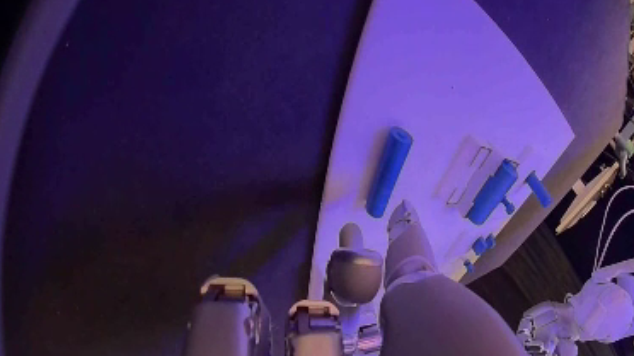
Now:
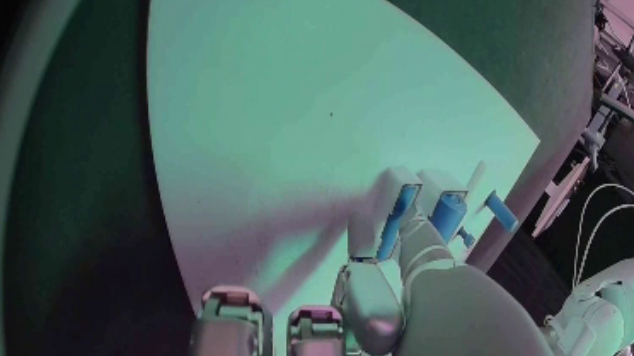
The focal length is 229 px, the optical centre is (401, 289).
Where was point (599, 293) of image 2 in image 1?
[614, 280]
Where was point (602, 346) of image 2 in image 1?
[612, 324]
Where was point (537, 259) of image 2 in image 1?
[558, 255]
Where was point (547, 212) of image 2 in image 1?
[573, 210]
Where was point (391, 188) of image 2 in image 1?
[471, 146]
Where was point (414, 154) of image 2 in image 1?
[489, 126]
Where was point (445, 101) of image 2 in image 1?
[514, 93]
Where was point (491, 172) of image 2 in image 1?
[535, 154]
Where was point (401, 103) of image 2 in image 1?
[489, 88]
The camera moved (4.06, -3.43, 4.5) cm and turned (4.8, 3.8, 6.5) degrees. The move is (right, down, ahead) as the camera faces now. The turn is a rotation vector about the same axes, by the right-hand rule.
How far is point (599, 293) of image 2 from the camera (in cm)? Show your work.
In image 1: (614, 280)
Lens distortion: too large to triangulate
Depth by eye ~ 29.4 cm
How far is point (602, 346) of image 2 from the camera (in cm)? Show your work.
In image 1: (612, 324)
Lens distortion: too large to triangulate
Depth by eye ~ 25.4 cm
